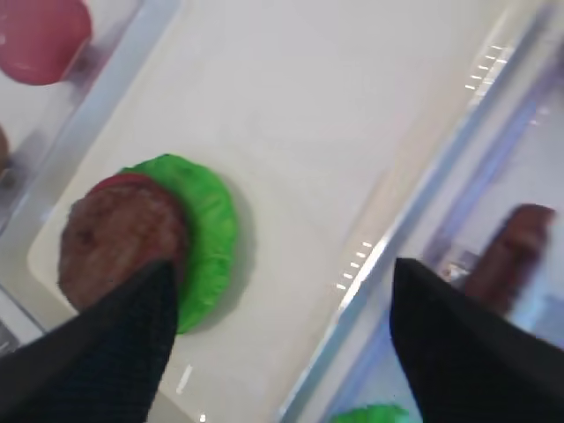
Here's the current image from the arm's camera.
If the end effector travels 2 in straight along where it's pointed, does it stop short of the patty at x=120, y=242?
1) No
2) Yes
2)
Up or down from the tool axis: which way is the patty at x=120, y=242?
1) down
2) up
1)
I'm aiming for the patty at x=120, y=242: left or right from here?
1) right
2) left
2)
